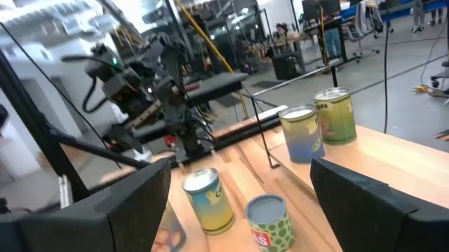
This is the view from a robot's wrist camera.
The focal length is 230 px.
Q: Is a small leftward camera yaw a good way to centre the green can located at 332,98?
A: No.
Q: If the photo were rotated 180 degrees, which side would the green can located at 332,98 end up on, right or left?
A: Left.
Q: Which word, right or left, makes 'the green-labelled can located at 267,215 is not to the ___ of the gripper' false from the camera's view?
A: Right.
